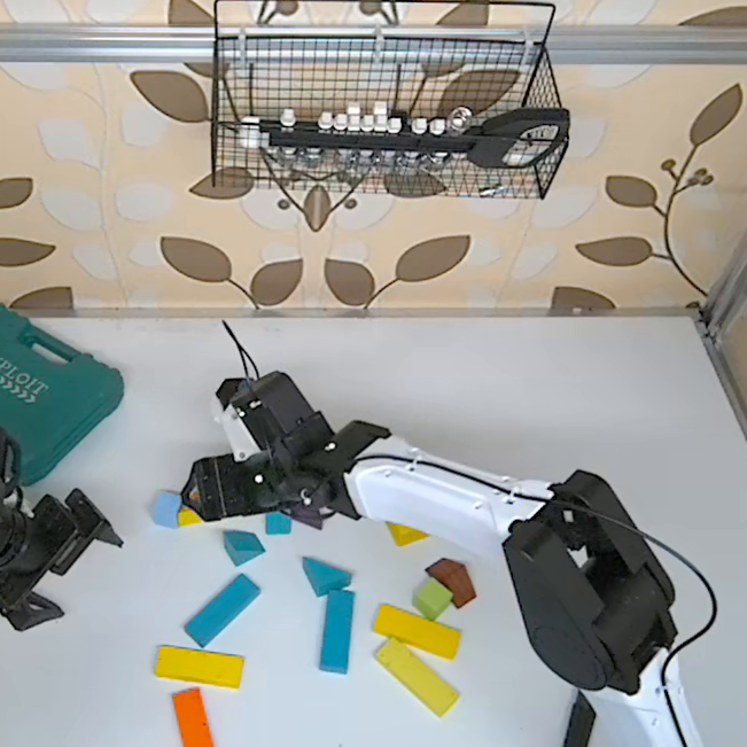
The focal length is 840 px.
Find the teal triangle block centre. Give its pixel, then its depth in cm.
(321, 577), 96.2 cm
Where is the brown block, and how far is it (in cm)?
(452, 575), 94.4 cm
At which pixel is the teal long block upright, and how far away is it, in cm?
(340, 616), 93.3 cm
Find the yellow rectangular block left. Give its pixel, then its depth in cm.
(195, 664), 90.3 cm
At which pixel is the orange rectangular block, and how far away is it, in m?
(196, 732), 0.846 m
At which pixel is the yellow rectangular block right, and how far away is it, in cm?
(388, 621), 93.2 cm
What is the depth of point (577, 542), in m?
0.624
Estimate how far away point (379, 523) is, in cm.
71.2
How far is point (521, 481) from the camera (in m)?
0.624
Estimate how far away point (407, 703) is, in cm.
88.0
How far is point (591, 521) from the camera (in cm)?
58.1
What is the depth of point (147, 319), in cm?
123.1
